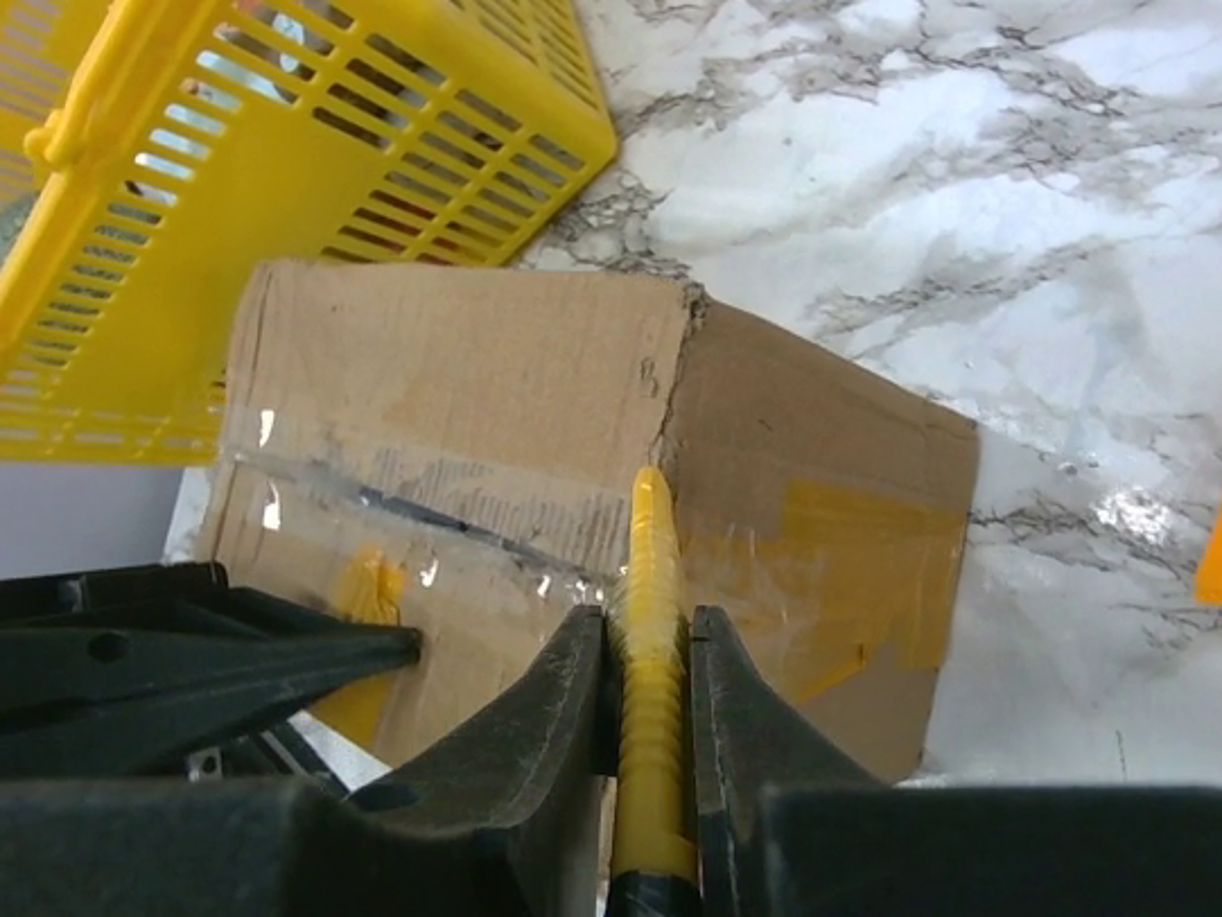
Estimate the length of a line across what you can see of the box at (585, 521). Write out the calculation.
Real span ~ 29.1 cm
Edge pixels: (210, 504), (962, 540)
Apparent span = sqrt((962 - 210)**2 + (540 - 504)**2) = 753 px
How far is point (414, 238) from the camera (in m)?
0.492
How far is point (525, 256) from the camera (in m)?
0.542
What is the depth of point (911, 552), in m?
0.312
